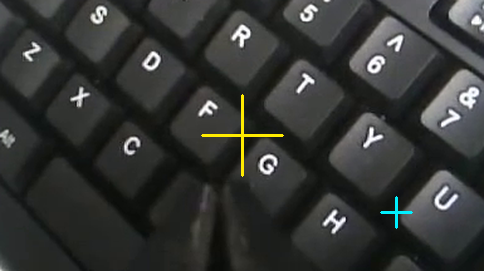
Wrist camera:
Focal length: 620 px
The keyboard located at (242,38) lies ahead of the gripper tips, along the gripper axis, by 42mm.
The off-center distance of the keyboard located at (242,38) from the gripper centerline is 7mm to the right.
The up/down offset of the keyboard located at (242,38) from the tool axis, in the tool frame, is 33mm up.
